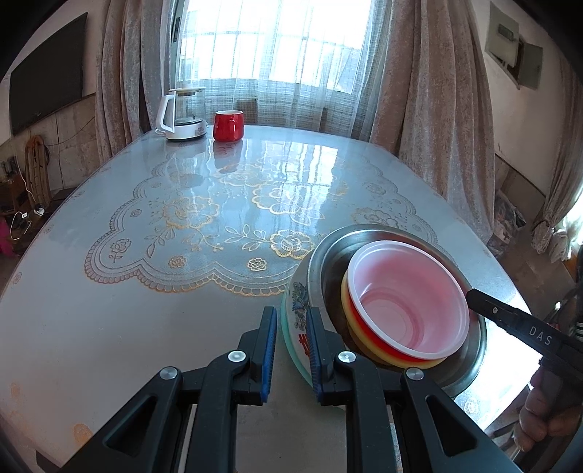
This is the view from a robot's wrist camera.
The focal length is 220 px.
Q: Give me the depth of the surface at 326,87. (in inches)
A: The camera is 33.9 in from the surface at 326,87.
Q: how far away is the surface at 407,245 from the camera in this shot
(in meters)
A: 0.189 m, roughly.
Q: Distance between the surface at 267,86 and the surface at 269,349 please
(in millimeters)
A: 1133 mm
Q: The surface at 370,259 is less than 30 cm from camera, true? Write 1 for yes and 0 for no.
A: 1
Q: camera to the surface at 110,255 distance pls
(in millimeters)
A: 217 mm, roughly.
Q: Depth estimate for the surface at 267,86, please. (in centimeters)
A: Its depth is about 83.9 cm.
